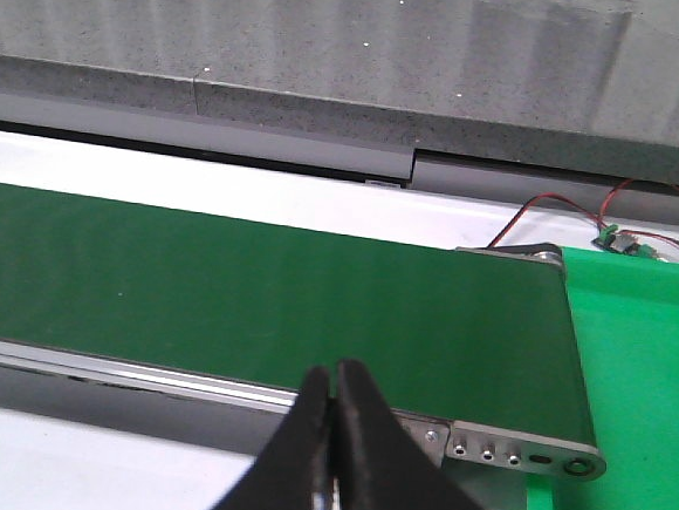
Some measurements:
**Can you tell how far pixel x=637, y=507 is from the camera (cm)? Answer in a sentence.**
The distance from the camera to pixel x=637, y=507 is 35.1 cm.

**what depth is pixel x=644, y=263 at
Report lengths in cm. Answer in a sentence.**
From the look of it, pixel x=644, y=263 is 49.1 cm from the camera.

**Work out how far pixel x=130, y=116 is from the camera's viewpoint. Report lengths in cm. Answer in a sentence.**
The depth of pixel x=130, y=116 is 61.8 cm.

**depth of pixel x=103, y=21
Report lengths in cm. Answer in a sentence.**
The depth of pixel x=103, y=21 is 68.4 cm.

**What's the 3D distance pixel x=130, y=116 to pixel x=644, y=263 (cm)? Answer in a sentence.**
From pixel x=130, y=116 to pixel x=644, y=263 it is 52.0 cm.

**Range to pixel x=272, y=17 (cm)? Answer in a sentence.**
From the viewpoint of this photo, pixel x=272, y=17 is 73.5 cm away.

**what is distance of pixel x=578, y=170 to the camera
Report lengths in cm. Answer in a sentence.**
From the viewpoint of this photo, pixel x=578, y=170 is 57.5 cm away.

